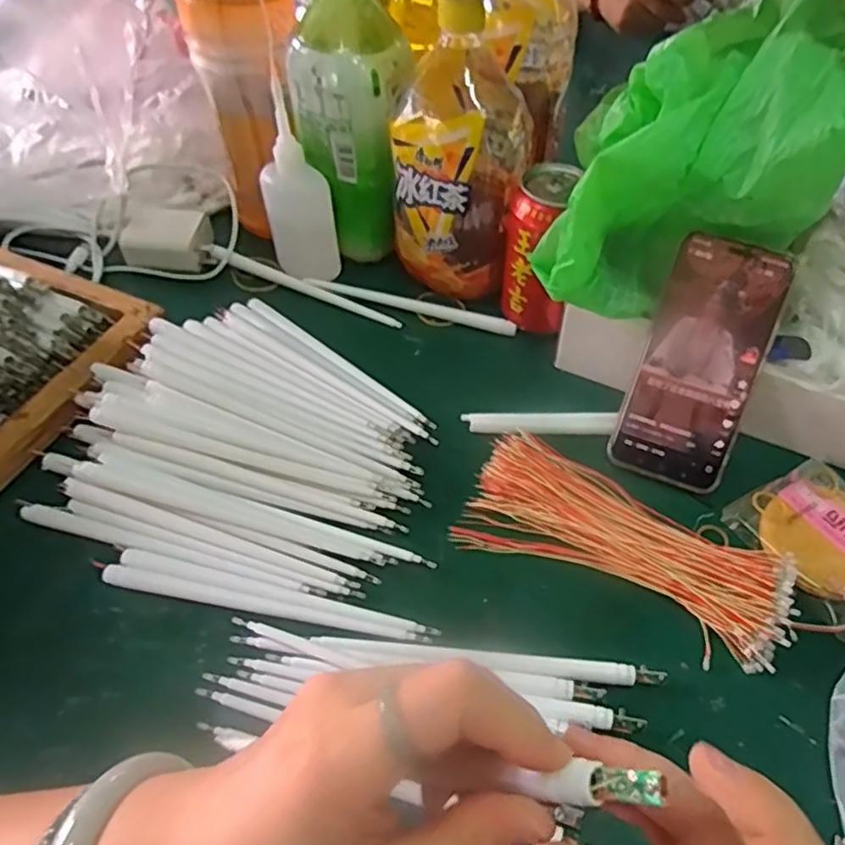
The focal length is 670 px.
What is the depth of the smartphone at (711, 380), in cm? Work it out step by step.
Opposite edges: (744, 244), (657, 480)
Physical span across the view ≈ 16.7 cm
Span in pixels = √((744 - 657)² + (480 - 244)²) = 252 px
Distance from the camera = focal length × physical span / span in pixels = 670 × 16.7 / 252 = 44.4 cm
